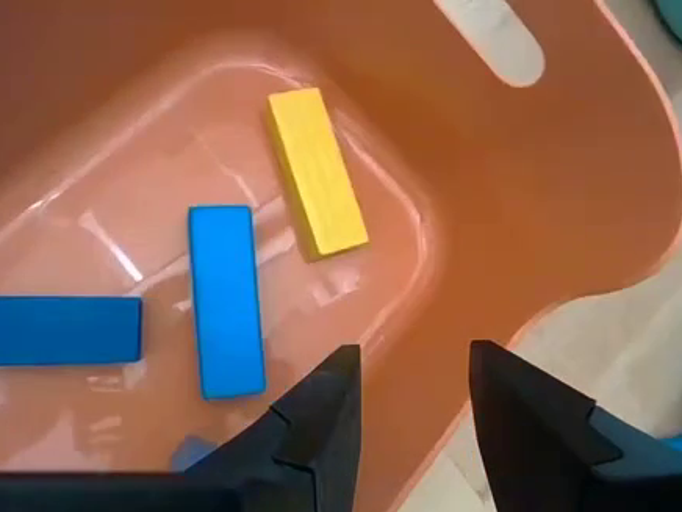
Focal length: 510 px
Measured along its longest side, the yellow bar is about 0.07 m.
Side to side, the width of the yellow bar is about 0.03 m.
